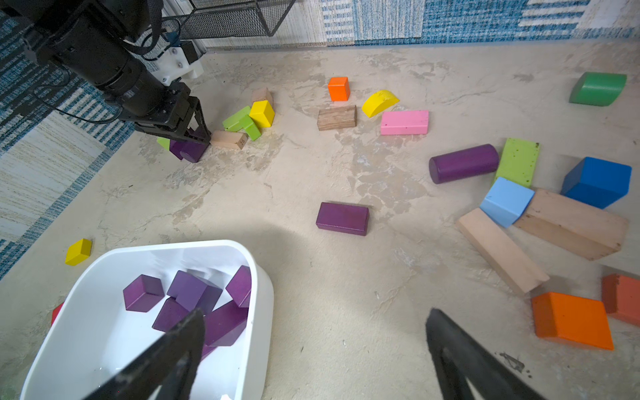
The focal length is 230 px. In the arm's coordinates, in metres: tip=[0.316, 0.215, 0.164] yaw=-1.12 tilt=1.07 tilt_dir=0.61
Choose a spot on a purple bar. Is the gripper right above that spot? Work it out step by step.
Purple bar: at (472, 161)
Spot straight below the gripper: (361, 345)
Offset right in the image: about 0.137 m
Offset up in the image: about 0.155 m
Image right, in the arm's axes = (cos(yaw), sin(yaw)) = (cos(-1.12), sin(-1.12)) = (0.436, -0.900)
Image up, in the arm's axes = (-sin(yaw), cos(yaw)) = (0.900, 0.436)
Move = offset right * image right + offset up * image up = 0.137 * (0.436, -0.900) + 0.155 * (0.900, 0.436) = (0.199, -0.056) m
Goal = tip + move = (0.316, 0.215) + (0.199, -0.056) = (0.515, 0.159) m
Length of the move = sqrt(0.199^2 + (-0.056)^2) = 0.207 m
Lined up (within 0.02 m)? 0.207 >= 0.02, so no
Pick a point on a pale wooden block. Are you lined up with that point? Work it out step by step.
Pale wooden block: at (518, 271)
Spot straight below the gripper: (361, 345)
Offset right in the image: about 0.142 m
Offset up in the image: about 0.051 m
Image right, in the arm's axes = (cos(yaw), sin(yaw)) = (cos(-1.12), sin(-1.12)) = (0.436, -0.900)
Image up, in the arm's axes = (-sin(yaw), cos(yaw)) = (0.900, 0.436)
Move = offset right * image right + offset up * image up = 0.142 * (0.436, -0.900) + 0.051 * (0.900, 0.436) = (0.108, -0.106) m
Goal = tip + move = (0.316, 0.215) + (0.108, -0.106) = (0.424, 0.109) m
Length of the move = sqrt(0.108^2 + (-0.106)^2) = 0.151 m
Lined up (within 0.02 m)? 0.151 >= 0.02, so no
